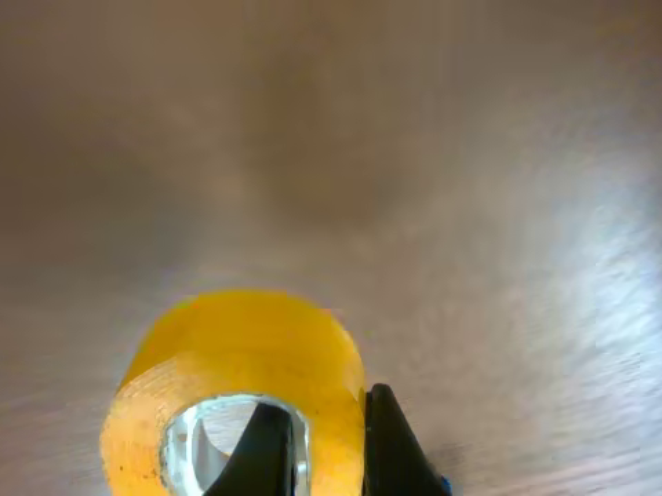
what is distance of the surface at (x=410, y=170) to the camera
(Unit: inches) 4.9 inches
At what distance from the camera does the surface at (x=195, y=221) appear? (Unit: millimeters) 130 millimeters
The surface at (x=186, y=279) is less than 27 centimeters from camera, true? yep
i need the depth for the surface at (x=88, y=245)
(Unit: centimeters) 13.3 centimeters
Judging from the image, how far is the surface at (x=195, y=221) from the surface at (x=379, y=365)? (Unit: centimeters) 7.6 centimeters
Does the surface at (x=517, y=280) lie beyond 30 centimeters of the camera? nope
